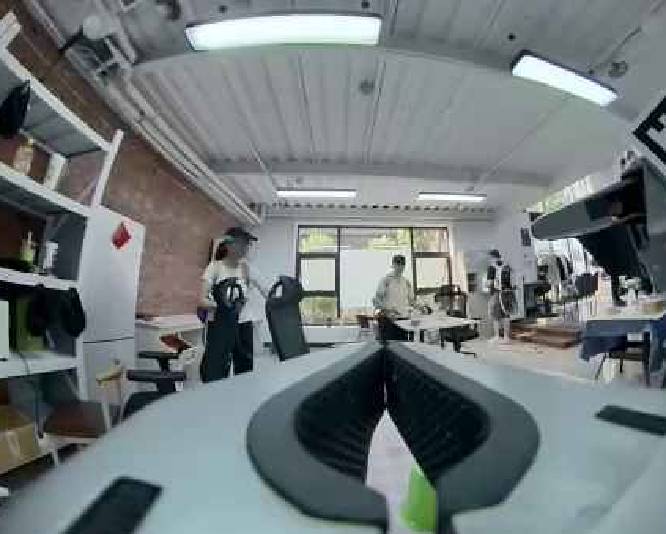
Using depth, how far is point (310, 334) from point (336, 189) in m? Roughly 2.87 m in a straight line.
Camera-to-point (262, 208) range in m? 4.85 m or so.
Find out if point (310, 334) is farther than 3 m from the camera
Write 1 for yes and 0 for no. 1
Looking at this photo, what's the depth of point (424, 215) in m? 4.61 m, roughly.
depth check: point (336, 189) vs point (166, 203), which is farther Point (336, 189) is the farther one.
